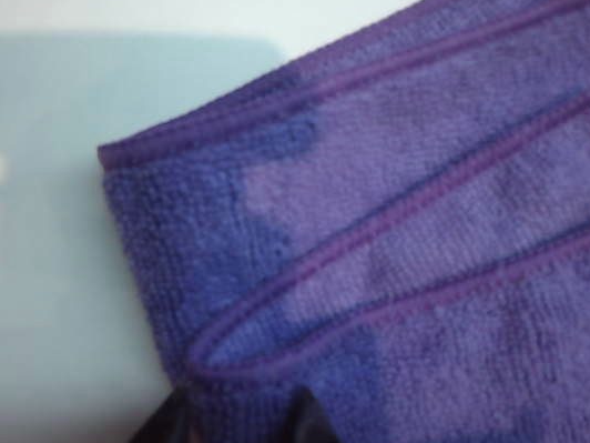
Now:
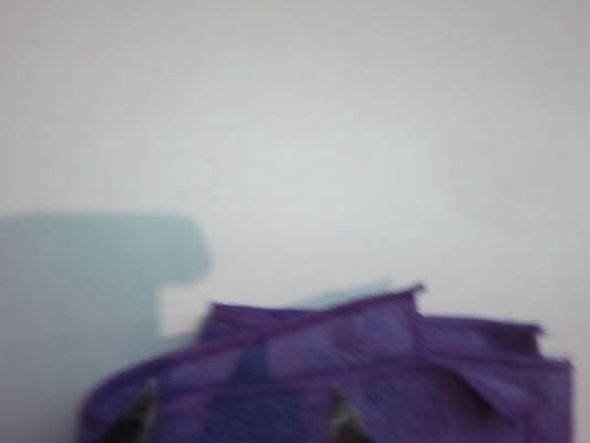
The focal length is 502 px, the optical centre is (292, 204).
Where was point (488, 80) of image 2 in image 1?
out of view
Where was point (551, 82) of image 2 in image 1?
out of view
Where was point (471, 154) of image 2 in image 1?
out of view
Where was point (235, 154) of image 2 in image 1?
out of view
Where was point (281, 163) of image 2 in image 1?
out of view
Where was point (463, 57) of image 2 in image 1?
out of view
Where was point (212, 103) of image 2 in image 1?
out of view
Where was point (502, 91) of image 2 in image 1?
out of view
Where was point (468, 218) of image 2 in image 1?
out of view
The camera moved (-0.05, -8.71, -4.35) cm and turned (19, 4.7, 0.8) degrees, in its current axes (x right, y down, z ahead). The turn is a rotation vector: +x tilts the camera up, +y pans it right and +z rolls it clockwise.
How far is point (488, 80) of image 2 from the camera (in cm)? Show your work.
Match in image 1: out of view, so can't triangulate
Depth by eye ≈ 25.0 cm
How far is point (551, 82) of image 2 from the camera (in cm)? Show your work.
Match in image 1: out of view, so can't triangulate
Depth by eye ≈ 25.9 cm
